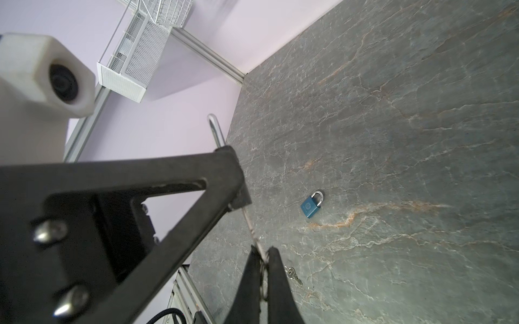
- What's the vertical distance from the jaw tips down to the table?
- ~18.7 centimetres
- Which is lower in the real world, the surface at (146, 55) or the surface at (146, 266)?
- the surface at (146, 266)
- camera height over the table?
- ~25.4 centimetres
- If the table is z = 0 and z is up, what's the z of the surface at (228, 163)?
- ~22.1 centimetres
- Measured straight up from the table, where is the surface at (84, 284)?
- ~25.3 centimetres
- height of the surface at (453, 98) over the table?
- ~0.0 centimetres
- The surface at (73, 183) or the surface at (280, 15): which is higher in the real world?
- the surface at (73, 183)
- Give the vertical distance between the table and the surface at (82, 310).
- ~25.1 centimetres
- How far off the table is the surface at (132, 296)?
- ~24.0 centimetres
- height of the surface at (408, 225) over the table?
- ~0.0 centimetres
